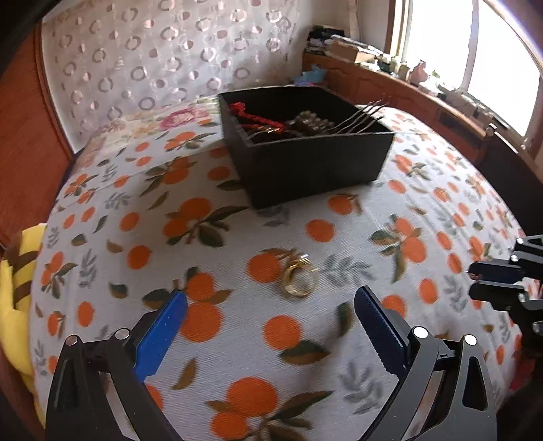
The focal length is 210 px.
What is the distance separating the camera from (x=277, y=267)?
132 millimetres

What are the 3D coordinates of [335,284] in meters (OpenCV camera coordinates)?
(0.040, 0.034, 0.124)

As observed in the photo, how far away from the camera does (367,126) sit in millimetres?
161

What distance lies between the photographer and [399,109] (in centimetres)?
103.9

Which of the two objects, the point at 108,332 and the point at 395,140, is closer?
the point at 108,332

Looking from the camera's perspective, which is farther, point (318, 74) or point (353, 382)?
point (318, 74)

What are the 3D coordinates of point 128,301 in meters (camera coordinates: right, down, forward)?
(-0.096, 0.047, 0.111)

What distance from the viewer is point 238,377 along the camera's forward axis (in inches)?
3.57

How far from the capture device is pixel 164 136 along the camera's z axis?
237mm

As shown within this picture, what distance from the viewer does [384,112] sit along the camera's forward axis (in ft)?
1.05

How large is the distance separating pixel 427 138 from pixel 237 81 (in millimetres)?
1951

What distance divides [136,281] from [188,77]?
202.1 centimetres

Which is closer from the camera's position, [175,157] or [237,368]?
[237,368]

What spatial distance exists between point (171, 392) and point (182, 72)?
208.9cm

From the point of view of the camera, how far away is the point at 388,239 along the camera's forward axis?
14.5 cm

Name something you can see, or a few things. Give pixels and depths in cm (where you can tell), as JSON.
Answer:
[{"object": "gold ring", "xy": [299, 275]}, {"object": "open black rectangular box", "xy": [316, 163], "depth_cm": 13.9}, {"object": "red braided cord", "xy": [274, 123]}, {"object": "orange-print white cloth", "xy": [339, 210], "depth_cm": 16.1}]

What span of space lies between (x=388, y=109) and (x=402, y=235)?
0.35 m

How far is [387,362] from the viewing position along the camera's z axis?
0.07 metres
